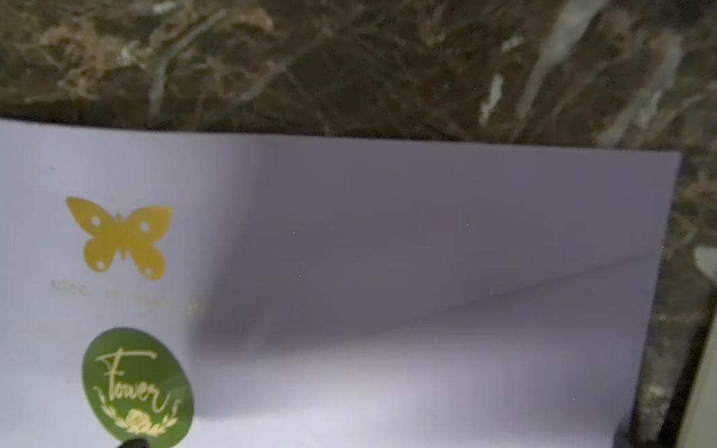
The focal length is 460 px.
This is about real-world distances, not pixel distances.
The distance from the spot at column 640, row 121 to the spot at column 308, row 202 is 6 centimetres.
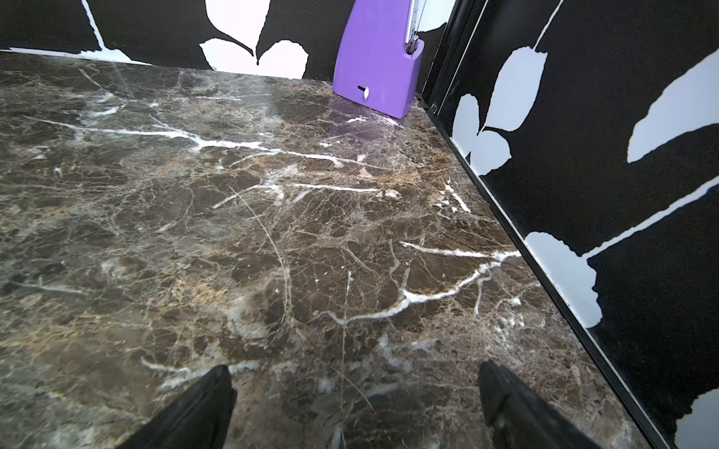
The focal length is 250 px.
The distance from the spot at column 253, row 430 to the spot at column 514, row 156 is 36 centimetres.
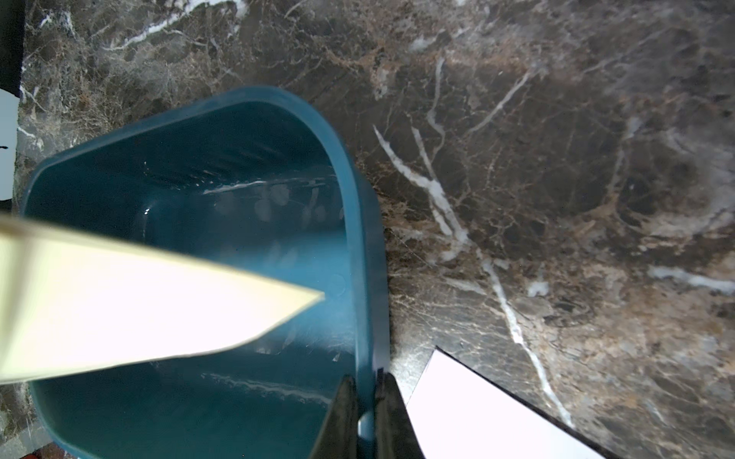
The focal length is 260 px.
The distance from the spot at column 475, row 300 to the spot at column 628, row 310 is 6 centimetres.
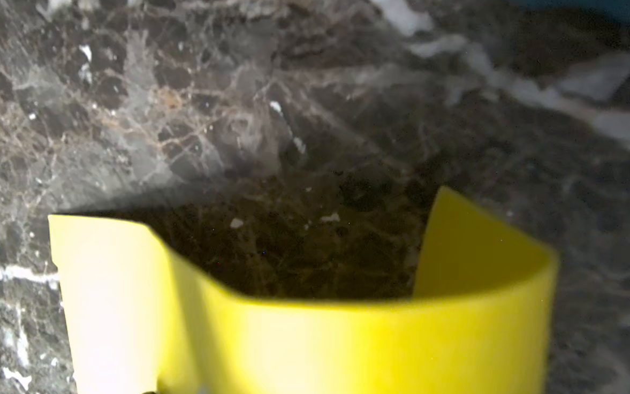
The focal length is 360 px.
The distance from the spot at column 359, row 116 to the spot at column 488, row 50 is 3 centimetres.
